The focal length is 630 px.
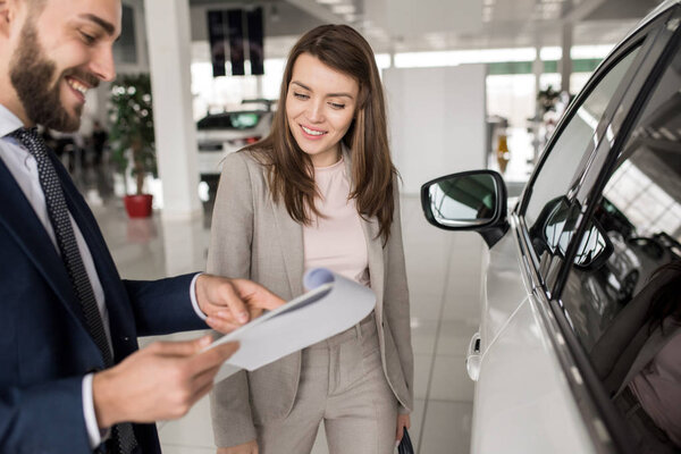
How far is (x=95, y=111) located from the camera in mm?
19766

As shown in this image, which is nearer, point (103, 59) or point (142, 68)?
point (103, 59)

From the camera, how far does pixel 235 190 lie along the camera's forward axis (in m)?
1.38

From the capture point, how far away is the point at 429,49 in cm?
2614

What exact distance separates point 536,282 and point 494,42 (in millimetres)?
25829

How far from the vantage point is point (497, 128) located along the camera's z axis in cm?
1653

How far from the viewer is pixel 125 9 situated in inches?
608

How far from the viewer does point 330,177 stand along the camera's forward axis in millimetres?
1522

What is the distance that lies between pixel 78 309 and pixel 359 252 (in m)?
0.74

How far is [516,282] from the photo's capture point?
1.37 m

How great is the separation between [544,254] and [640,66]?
0.42 metres

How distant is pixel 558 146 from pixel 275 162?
839 millimetres

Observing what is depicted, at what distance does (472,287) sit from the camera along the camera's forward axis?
4871mm

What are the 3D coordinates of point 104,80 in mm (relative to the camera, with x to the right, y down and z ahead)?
(-341, -213, 908)

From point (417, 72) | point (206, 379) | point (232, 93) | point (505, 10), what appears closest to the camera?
point (206, 379)

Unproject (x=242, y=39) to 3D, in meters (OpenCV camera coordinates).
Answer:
(-1.93, -3.69, 12.33)

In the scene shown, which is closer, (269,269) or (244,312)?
(244,312)

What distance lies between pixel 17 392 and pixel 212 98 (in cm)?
2727

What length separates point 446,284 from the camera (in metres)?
4.98

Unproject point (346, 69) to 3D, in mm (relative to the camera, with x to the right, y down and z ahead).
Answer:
(14, -355, 1417)

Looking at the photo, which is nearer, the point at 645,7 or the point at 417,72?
the point at 417,72

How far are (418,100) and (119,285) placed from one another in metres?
8.39

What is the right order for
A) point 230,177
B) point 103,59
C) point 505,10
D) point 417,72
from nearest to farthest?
1. point 103,59
2. point 230,177
3. point 417,72
4. point 505,10
